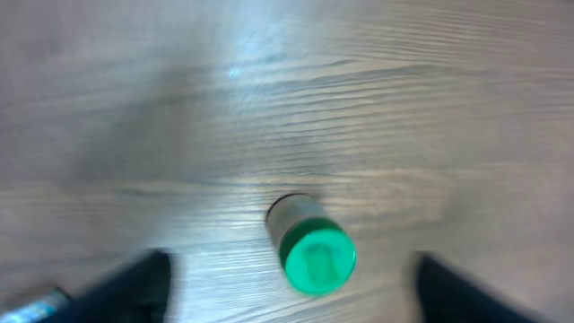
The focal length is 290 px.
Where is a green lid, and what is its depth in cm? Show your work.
Location: (321, 257)
Opposite edges: (292, 284), (350, 240)
Apparent span = sqrt((350 - 292)^2 + (284 - 240)^2) = 73 px
Physical span: about 6.2 cm
Distance = focal length * physical span / apparent span = 290 * 6.2 / 73 = 24.6 cm
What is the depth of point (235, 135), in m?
0.28
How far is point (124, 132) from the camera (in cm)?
26.0
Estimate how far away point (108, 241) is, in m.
0.28
